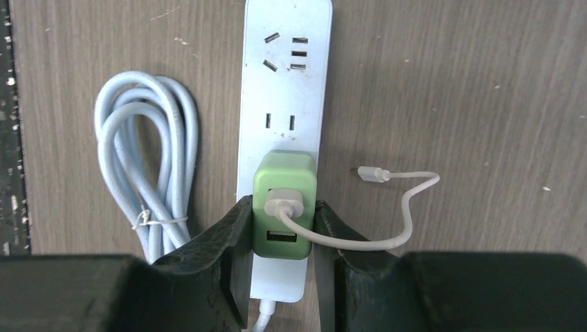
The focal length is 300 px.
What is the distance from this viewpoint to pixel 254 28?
148 millimetres

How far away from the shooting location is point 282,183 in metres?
0.120

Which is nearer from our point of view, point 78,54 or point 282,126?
point 282,126

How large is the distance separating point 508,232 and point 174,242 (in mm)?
208

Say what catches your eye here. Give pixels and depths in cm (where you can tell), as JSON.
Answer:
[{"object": "green USB charger plug", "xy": [284, 171], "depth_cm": 12.0}, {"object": "short white cable", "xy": [406, 214]}, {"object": "white power strip", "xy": [284, 83], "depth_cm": 15.3}]

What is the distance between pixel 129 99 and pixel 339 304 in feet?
0.547

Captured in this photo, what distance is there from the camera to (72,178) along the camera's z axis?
21.2 cm

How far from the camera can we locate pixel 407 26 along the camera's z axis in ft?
0.548

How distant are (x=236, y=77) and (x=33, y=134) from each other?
0.152 metres

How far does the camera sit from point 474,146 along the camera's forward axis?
0.177m

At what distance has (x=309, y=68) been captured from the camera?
0.494 feet

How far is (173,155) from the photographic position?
18.7cm

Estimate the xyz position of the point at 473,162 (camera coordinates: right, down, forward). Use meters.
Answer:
(0.110, -0.005, 0.179)

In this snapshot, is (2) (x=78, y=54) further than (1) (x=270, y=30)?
Yes

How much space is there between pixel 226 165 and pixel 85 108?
0.103 metres

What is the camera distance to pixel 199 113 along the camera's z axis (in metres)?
0.191

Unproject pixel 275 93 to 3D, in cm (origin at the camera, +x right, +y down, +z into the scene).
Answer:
(-0.7, -3.9, 15.5)

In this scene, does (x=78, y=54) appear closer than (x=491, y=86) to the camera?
No
